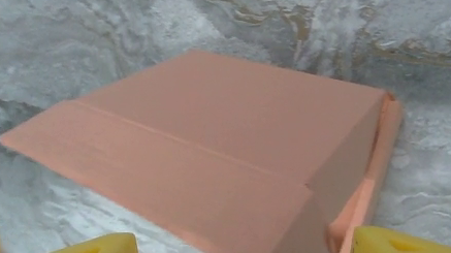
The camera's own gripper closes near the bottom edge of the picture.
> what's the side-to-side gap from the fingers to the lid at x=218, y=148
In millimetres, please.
Left 10 mm
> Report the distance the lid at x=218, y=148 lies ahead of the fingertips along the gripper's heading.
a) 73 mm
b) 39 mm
a) 73 mm
